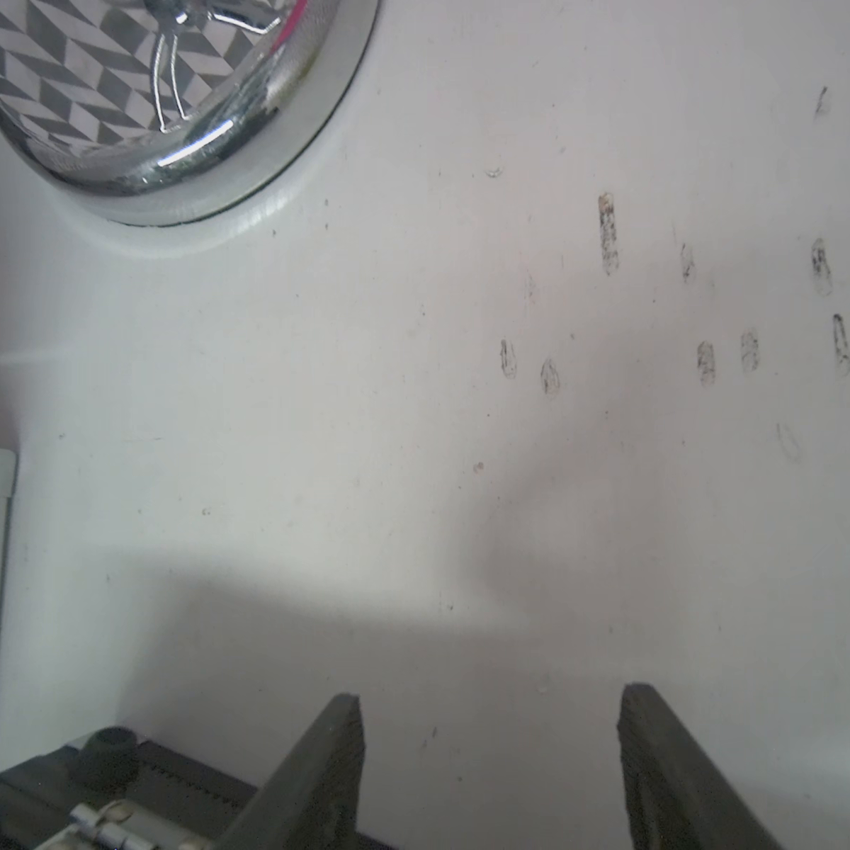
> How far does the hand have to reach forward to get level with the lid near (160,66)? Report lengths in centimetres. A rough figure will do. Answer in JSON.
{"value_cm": 14}
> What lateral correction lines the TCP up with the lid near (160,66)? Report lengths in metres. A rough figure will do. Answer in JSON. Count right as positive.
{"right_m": -0.10}
